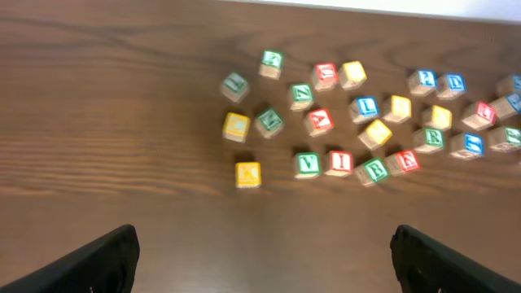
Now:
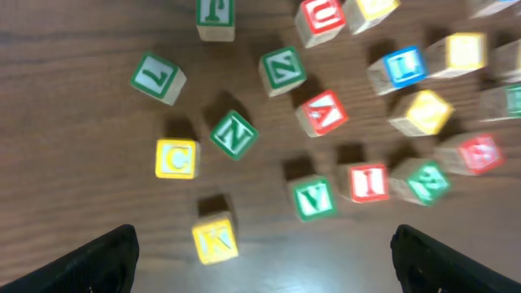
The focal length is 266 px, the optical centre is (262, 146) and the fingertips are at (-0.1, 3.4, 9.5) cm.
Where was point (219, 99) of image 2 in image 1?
[262, 104]
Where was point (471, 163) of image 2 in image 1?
[402, 164]
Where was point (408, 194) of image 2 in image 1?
[364, 179]
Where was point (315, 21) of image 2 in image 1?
[321, 74]
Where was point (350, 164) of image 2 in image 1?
[332, 150]
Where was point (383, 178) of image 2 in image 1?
[349, 161]
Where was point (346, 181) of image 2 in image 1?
[328, 161]
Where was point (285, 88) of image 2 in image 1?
[300, 104]
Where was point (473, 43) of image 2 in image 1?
[406, 102]
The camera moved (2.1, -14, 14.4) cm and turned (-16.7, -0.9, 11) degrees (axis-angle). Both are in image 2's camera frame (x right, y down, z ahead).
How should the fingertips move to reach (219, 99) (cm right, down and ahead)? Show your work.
In image 1: (262, 104)
Lens distortion: small
Corrected for the turn = (262, 104) rotated by (16.7, 0.9, -11) degrees = (250, 19)
Disparity in y = 19 - 99 = -80 px
Pixels from centre = 19 - 146 = -127 px
Depth = (focal length * move down - pixels from centre * move ahead) / disparity = (266 * (-14) - (-127) * 14.4) / (-80) = (-3724 - (-1828.8)) / (-80) = -1895.2 / (-80) = 23.7 cm
Right of the camera = (x - centre x) * depth / focal length = (219 - 262) * 23.7 / 266 = -3.8 cm
Down from the camera = (y - centre y) * depth / focal length = (99 - 146) * 23.7 / 266 = -4.2 cm
From the fingertips = (right, down, depth) - fingertips = (-3.8, -4.2, 23.7) - (-0.1, 3.4, 9.5) = (-3.7, -7.6, 14.2) cm
Would the fingertips close on that exact spot? no
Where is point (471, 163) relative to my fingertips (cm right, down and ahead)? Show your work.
In image 1: (402, 164)
Lens distortion: small
Corrected for the turn = (402, 164) rotated by (16.7, 0.9, -11) degrees = (406, 56)
Disparity in y = 56 - 163 = -107 px
Pixels from centre = 56 - 146 = -90 px
Depth = (focal length * move down - pixels from centre * move ahead) / disparity = (266 * (-14) - (-90) * 14.4) / (-107) = (-3724 - (-1296)) / (-107) = -2428 / (-107) = 22.7 cm
Right of the camera ≈ 18.2 cm
Down from the camera ≈ 1.4 cm
From the fingertips = (right, down, depth) - fingertips = (18.2, 1.4, 22.7) - (-0.1, 3.4, 9.5) = (18.3, -2.0, 13.2) cm
Would the fingertips close on that exact spot? no
